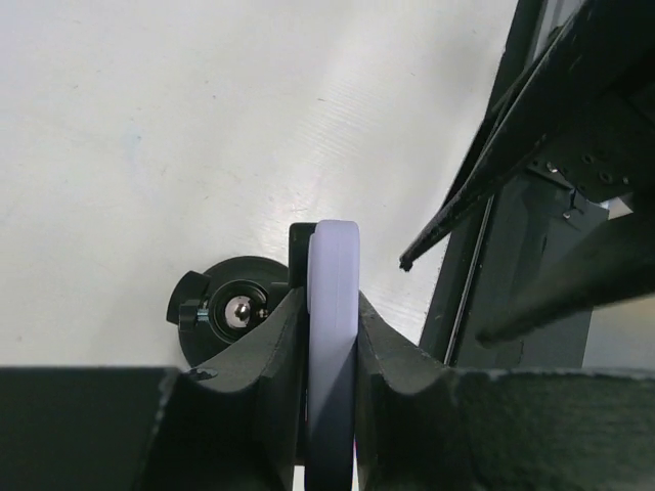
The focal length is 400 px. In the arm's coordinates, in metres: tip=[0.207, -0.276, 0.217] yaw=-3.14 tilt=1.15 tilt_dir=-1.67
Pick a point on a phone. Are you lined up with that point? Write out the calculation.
Phone: at (334, 307)
Where the gripper would land if it went straight down: (325, 298)
Error right in the picture ≈ -0.007 m, ignoring height (the point only appears right of the landing spot because of the viewpoint)
Error up in the picture ≈ -0.009 m
Picture right, in the arm's axes = (cos(yaw), sin(yaw)) = (cos(-3.14), sin(-3.14)) = (-1.000, -0.002)
Picture up, in the arm's axes = (-sin(yaw), cos(yaw)) = (0.002, -1.000)
Move = error right × picture right + error up × picture up = -0.007 × (-1.000, -0.002) + (-0.009) × (0.002, -1.000) = (0.007, 0.009) m
New position = tip + move = (0.207, -0.276) + (0.007, 0.009) = (0.214, -0.267) m
Length of the move = √(0.007² + 0.009²) = 0.011 m
Lined up (within 0.02 m)? 0.011 < 0.02, so yes
